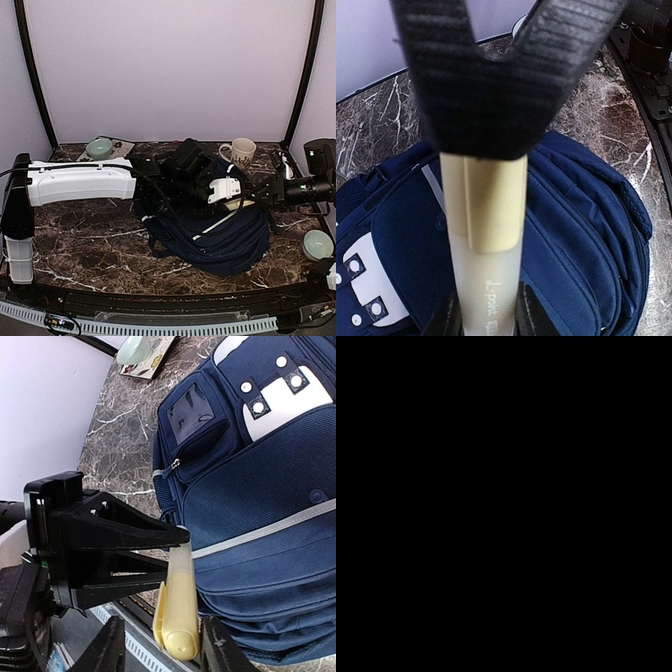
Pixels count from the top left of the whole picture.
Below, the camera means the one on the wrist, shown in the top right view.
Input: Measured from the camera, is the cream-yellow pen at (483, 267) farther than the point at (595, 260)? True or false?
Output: False
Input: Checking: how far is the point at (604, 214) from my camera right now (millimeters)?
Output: 185 mm
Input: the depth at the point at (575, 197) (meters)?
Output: 0.197 m
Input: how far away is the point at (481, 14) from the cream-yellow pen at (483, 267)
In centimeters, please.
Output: 49.4 cm
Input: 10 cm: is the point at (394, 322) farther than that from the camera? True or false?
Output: True
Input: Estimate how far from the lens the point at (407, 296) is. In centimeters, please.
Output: 20.0 cm
